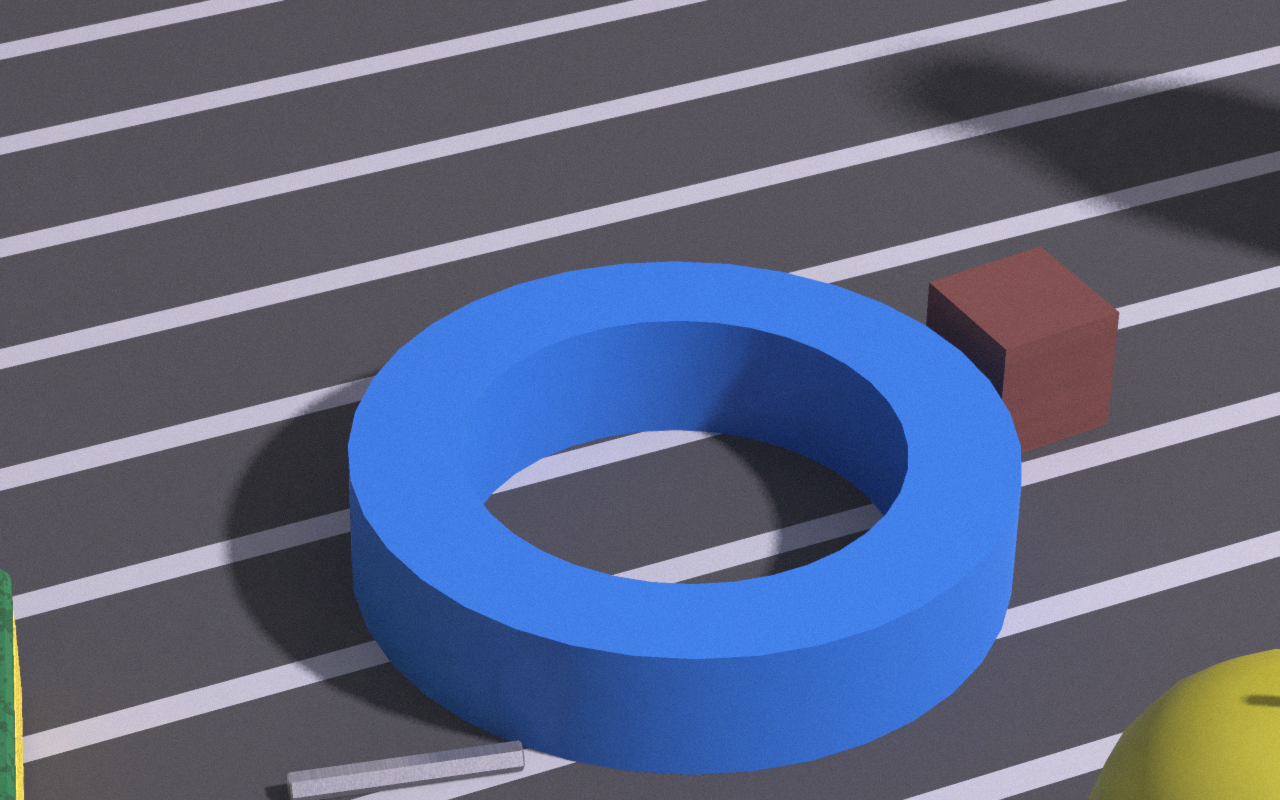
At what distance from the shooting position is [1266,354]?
0.73m

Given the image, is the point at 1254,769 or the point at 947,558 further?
the point at 947,558

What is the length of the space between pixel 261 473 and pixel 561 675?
96 millimetres

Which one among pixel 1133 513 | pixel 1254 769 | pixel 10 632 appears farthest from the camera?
pixel 1133 513

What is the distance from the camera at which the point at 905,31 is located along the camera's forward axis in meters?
0.82

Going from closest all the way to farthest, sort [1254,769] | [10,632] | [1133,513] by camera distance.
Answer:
[1254,769] < [10,632] < [1133,513]

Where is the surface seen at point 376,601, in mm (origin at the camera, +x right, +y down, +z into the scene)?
(-44, 34, 647)

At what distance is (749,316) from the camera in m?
0.69

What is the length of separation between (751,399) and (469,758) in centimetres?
10.6

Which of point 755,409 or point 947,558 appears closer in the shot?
point 947,558

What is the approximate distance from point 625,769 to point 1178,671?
97 millimetres

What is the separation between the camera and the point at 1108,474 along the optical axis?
27.37 inches

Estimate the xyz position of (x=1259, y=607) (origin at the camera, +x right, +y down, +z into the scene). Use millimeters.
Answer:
(106, 36, 664)

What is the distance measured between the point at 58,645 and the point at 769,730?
0.401 ft

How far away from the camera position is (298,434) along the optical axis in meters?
0.70

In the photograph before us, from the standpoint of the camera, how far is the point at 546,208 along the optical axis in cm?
76.4

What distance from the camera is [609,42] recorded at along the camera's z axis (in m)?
0.82

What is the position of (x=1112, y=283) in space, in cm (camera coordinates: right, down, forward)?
(9.1, -2.2, 74.6)

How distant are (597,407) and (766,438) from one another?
3.1 centimetres

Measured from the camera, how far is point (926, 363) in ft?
2.23

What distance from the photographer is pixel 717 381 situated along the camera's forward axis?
697 mm

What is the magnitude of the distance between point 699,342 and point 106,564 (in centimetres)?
11.2

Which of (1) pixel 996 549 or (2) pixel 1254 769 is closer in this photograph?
(2) pixel 1254 769
